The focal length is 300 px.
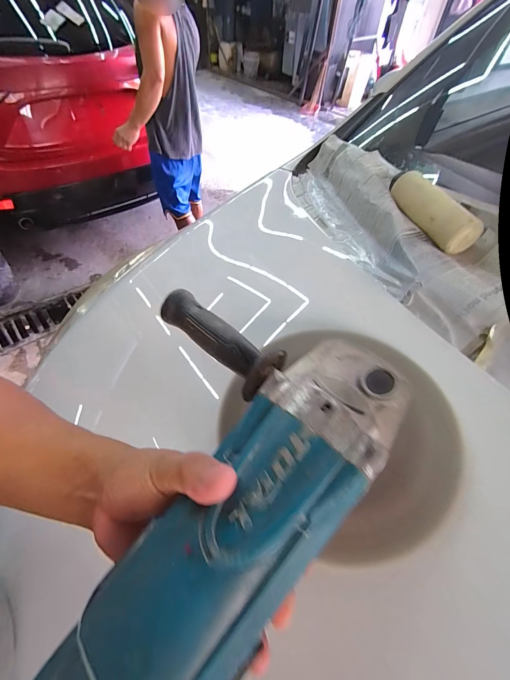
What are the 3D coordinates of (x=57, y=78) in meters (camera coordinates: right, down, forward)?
(-1.102, -1.454, 1.691)

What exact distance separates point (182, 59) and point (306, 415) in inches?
74.10

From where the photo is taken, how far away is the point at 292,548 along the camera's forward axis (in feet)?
0.51

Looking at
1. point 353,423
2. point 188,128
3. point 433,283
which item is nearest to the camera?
point 353,423

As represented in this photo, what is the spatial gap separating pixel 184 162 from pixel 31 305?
1286mm

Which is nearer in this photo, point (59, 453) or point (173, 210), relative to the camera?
point (59, 453)

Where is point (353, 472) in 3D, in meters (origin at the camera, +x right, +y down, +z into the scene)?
(0.054, 0.073, 0.167)

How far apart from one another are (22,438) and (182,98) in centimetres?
187.7

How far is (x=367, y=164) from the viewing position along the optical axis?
1.860 feet

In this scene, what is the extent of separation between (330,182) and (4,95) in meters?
2.10

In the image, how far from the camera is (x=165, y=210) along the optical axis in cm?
188.0

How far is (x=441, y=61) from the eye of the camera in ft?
2.91

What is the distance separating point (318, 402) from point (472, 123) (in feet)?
4.85

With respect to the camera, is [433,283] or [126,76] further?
[126,76]

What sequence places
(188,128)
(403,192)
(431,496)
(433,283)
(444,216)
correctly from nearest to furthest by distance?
(431,496) < (433,283) < (444,216) < (403,192) < (188,128)

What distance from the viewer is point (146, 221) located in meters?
2.49

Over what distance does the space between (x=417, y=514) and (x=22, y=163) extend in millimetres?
2412

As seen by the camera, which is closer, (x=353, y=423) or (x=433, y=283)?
(x=353, y=423)

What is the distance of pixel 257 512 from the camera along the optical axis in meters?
0.15

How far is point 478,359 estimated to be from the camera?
0.35 m

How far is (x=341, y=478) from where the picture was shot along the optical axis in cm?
16.6

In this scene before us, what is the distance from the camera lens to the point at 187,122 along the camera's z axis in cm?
164.3

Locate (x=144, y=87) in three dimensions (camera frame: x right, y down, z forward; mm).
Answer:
(-518, -1188, 1426)
